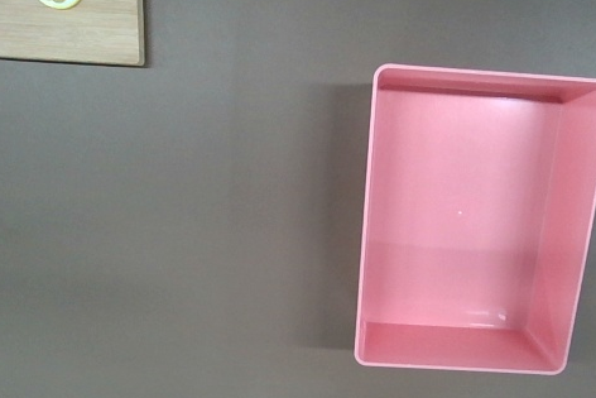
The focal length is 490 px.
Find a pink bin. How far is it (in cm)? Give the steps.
Position in the image: (481, 223)
Edges: (364, 214), (591, 230)
Size in the image = sqrt((591 - 364)**2 + (230 - 214)**2) = 228 px
True size ~ 25.5 cm
Depth = focal length * true size / size in the image = 490 * 25.5 / 228 = 54.8 cm
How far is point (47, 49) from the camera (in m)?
0.547
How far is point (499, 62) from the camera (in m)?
0.562
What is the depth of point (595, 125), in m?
0.504
